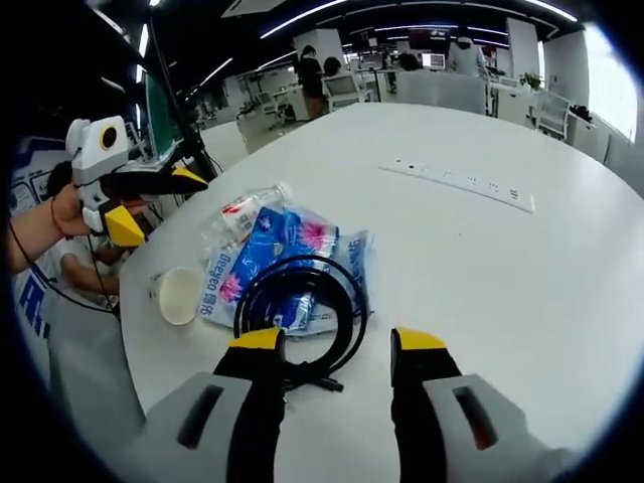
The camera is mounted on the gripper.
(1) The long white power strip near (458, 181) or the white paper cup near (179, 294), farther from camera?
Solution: The long white power strip, by depth.
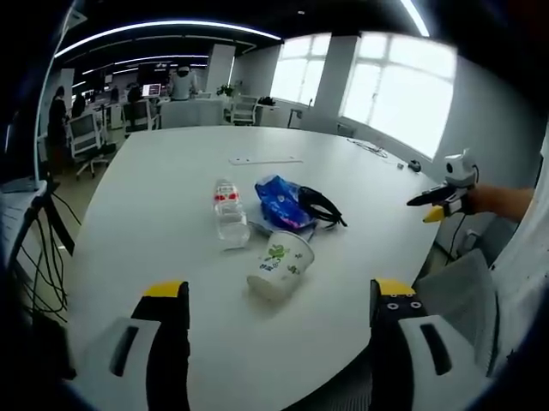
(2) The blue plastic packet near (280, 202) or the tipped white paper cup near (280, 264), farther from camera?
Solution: The blue plastic packet, by depth.
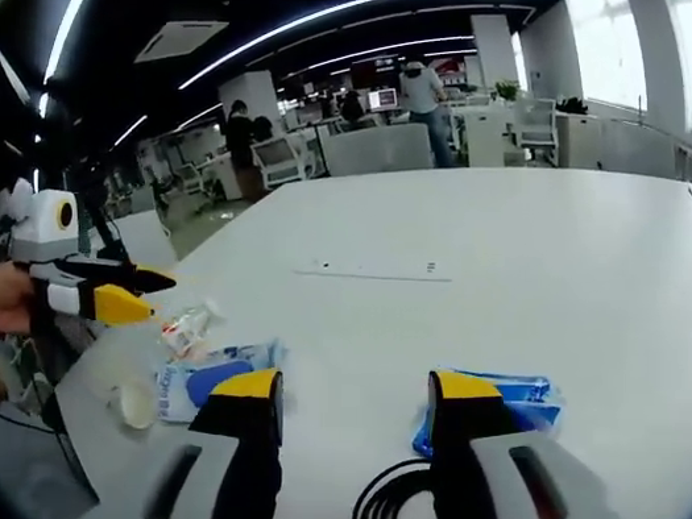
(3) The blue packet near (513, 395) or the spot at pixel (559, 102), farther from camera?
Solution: The spot at pixel (559, 102), by depth.
